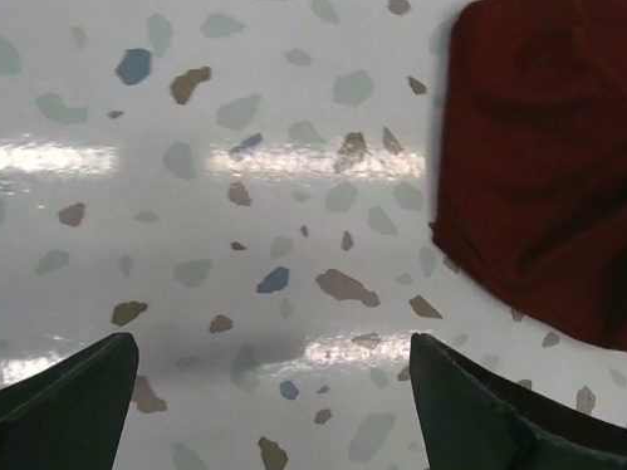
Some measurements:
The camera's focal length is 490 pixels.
| camera range to the point at [579, 446] (centimetres) | 6.5 |
| camera range to the point at [226, 275] (centimetres) | 20.6 |
| camera range to the point at [109, 306] (centimetres) | 19.5 |
